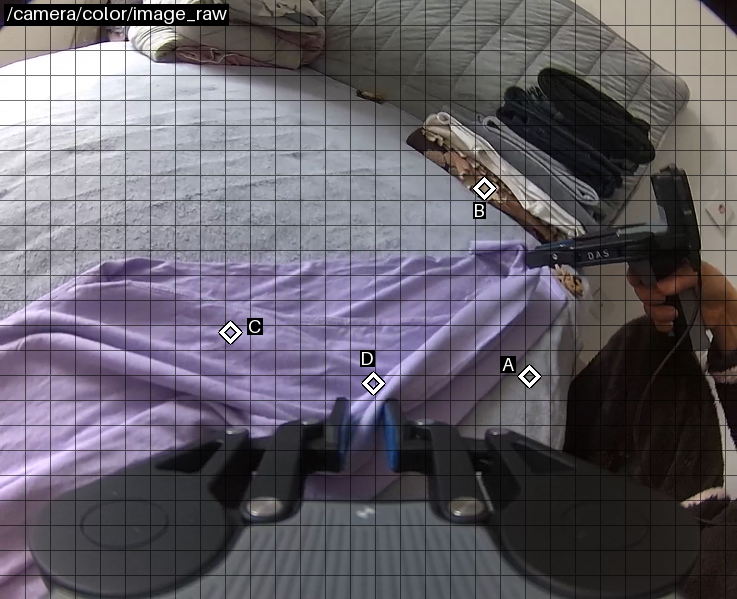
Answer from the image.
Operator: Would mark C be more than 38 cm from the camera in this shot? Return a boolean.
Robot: false
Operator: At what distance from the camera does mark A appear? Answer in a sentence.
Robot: The camera is separated from mark A by 26.2 cm.
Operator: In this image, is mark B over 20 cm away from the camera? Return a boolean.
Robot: true
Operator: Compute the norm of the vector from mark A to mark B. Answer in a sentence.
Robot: The actual distance between mark A and mark B is close to 40.8 cm.
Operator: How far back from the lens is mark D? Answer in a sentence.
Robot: The camera is separated from mark D by 18.3 cm.
